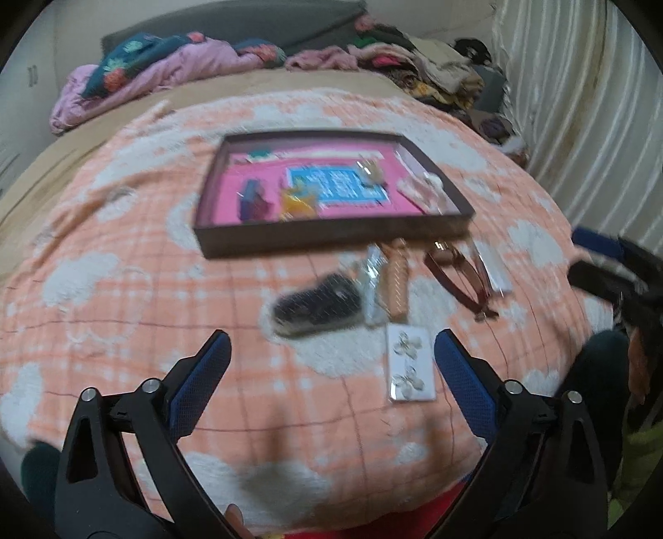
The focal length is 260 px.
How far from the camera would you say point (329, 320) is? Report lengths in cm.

Roughly 19.4 centimetres.

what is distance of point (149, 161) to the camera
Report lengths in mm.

Approximately 350 millimetres.

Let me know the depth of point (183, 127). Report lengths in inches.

Around 17.8 inches.

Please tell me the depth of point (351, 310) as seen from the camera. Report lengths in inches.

The depth is 7.9 inches.

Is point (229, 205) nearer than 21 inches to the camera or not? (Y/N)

Y

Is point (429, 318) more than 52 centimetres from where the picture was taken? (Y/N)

N

